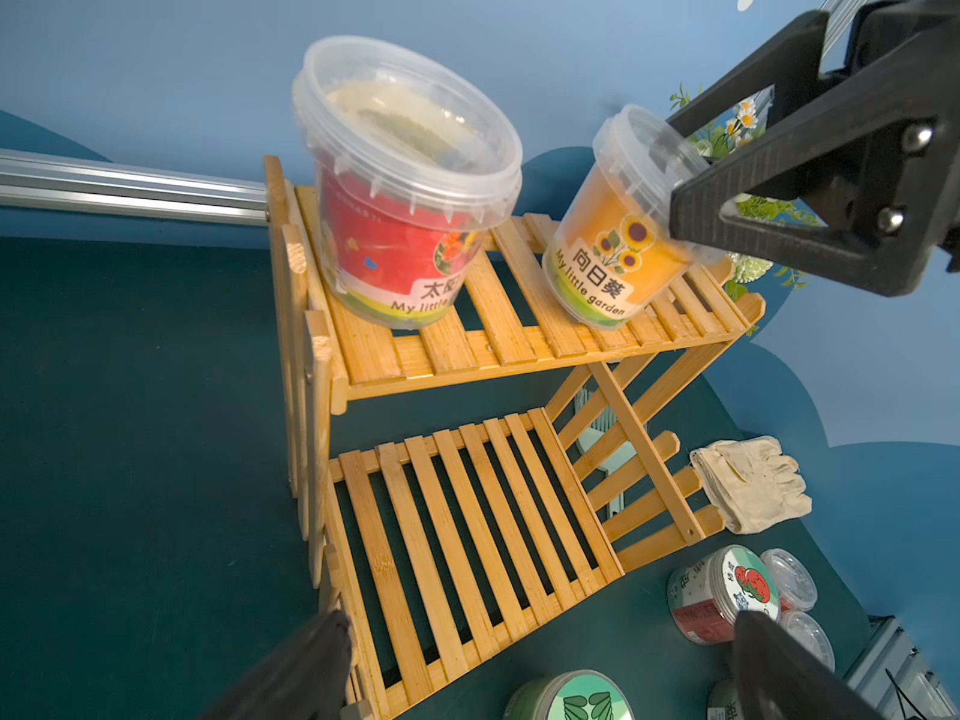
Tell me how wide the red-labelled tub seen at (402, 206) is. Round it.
7 centimetres
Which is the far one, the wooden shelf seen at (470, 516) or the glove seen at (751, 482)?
the glove
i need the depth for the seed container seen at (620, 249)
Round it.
16 centimetres
